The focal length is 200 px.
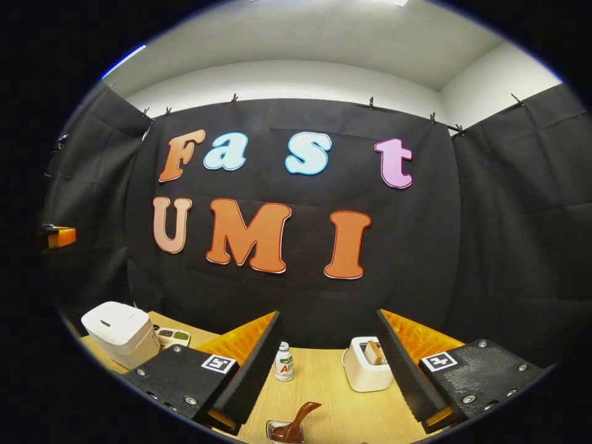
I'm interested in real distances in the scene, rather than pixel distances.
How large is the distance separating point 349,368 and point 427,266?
0.599 meters

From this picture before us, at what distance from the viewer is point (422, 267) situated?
0.724 meters

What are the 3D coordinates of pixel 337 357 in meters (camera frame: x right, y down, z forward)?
(0.134, 0.603, 0.585)

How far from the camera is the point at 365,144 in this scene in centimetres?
81.7

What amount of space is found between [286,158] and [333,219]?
1.204ft

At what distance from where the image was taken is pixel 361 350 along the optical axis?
17.23 inches

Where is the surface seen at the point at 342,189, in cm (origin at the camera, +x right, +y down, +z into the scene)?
(19.1, -15.3, 79.2)

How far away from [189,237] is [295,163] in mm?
609

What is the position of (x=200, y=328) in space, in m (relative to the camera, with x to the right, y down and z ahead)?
(-0.510, 0.588, 0.768)

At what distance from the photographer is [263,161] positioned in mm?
826

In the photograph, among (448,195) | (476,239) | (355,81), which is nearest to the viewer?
(476,239)

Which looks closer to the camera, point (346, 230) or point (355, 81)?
point (346, 230)

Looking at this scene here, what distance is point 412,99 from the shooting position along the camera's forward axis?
110.8cm

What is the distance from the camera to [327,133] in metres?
0.828

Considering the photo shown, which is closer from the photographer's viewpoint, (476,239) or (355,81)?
(476,239)

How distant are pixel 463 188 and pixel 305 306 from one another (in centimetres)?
102.1

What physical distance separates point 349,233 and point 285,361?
584 millimetres

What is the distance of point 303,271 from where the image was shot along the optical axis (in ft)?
2.511

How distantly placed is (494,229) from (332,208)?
2.389 ft

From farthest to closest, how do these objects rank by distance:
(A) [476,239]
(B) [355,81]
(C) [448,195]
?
(B) [355,81] → (C) [448,195] → (A) [476,239]

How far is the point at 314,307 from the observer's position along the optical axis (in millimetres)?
745

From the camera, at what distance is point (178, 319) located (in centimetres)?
77.1
